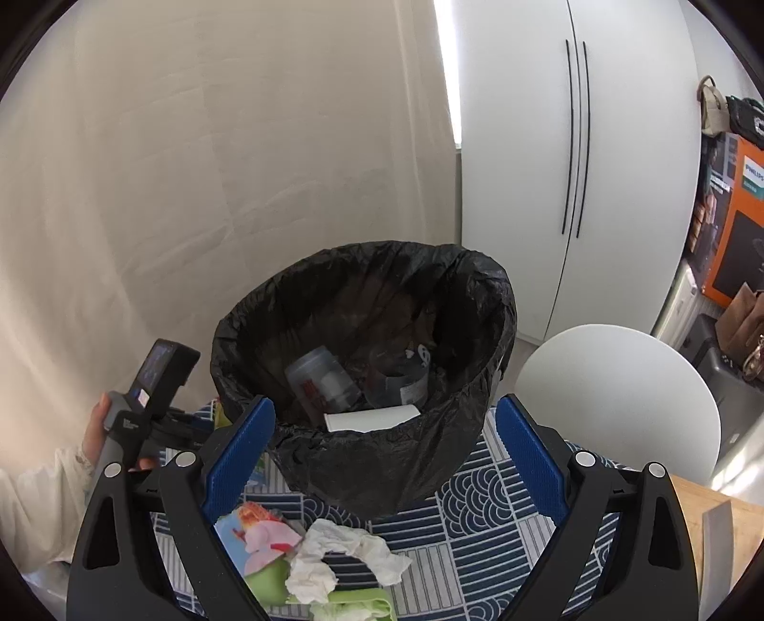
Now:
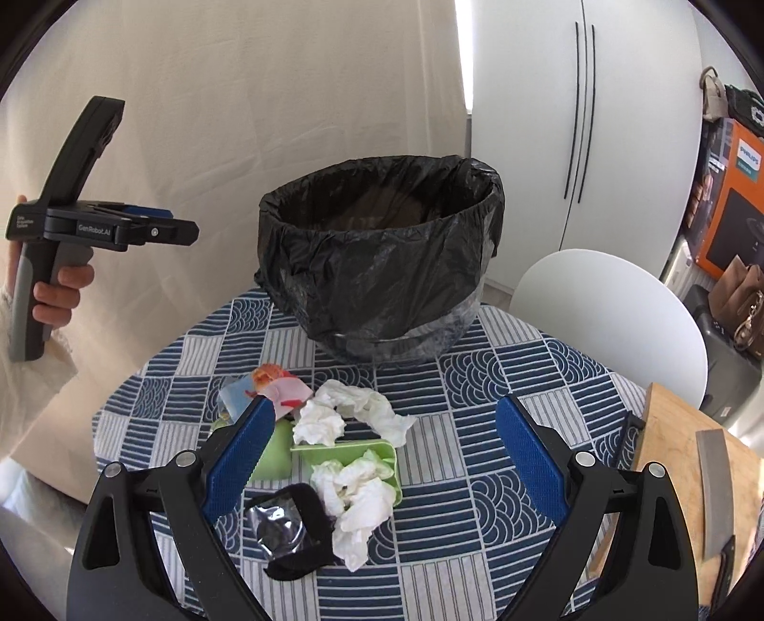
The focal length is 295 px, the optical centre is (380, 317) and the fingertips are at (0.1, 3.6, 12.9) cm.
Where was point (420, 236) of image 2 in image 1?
[408, 441]
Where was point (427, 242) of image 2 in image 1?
[417, 444]
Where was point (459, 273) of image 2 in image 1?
[459, 451]
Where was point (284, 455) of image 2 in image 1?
[279, 590]
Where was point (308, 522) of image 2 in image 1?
out of view
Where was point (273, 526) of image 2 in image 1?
out of view
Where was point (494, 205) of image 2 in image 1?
[507, 346]
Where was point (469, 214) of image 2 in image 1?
[474, 386]
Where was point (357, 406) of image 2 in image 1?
[349, 550]
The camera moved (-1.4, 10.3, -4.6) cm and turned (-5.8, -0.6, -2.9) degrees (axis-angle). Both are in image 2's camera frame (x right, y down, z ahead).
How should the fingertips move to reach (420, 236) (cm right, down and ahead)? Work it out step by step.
Match in image 1: (408, 441)
Lens distortion: small
With the camera's turn undone = (408, 441) rotated by (5.8, 0.6, 2.9) degrees = (405, 409)
Parallax in y = 409 − 236 = 173 px
Pixels from centre = 409 − 317 = 92 px
Depth = (focal length × move down − pixels from centre × move ahead) ÷ parallax = (295 × 10.3 − 92 × (-4.6)) ÷ 173 = (3038.5 − (-423.2)) ÷ 173 = 3461.7 ÷ 173 = 20.0 cm
Right of the camera ≈ 2.8 cm
Down from the camera ≈ -5.7 cm
Offset = (right, down, depth) − fingertips = (2.8, -5.7, 20.0) − (0.1, 3.6, 12.9) = (2.7, -9.3, 7.1) cm
Between the fingers? no
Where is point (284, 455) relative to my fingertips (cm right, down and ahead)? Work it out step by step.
Match in image 1: (279, 590)
Lens distortion: too large to triangulate
Depth ≈ 24.5 cm
Right of the camera ≈ -9.1 cm
Down from the camera ≈ 12.9 cm
Offset = (right, down, depth) − fingertips = (-9.1, 12.9, 24.5) − (0.1, 3.6, 12.9) = (-9.2, 9.3, 11.6) cm
Between the fingers? no
